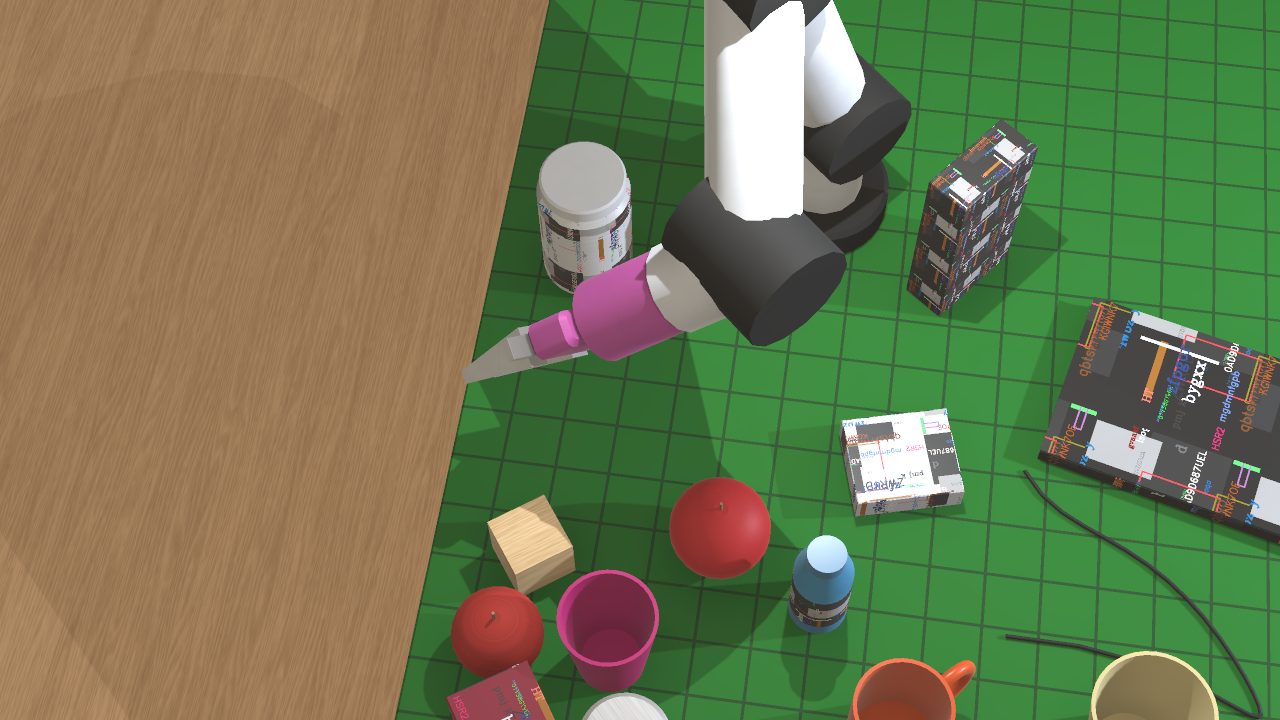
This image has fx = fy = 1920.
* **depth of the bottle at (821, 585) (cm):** 143
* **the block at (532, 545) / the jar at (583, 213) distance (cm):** 27
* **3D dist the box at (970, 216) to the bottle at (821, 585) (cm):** 32
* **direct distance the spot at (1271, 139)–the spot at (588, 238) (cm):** 63
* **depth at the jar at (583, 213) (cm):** 154
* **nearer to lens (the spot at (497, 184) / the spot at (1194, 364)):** spot at (1194, 364)
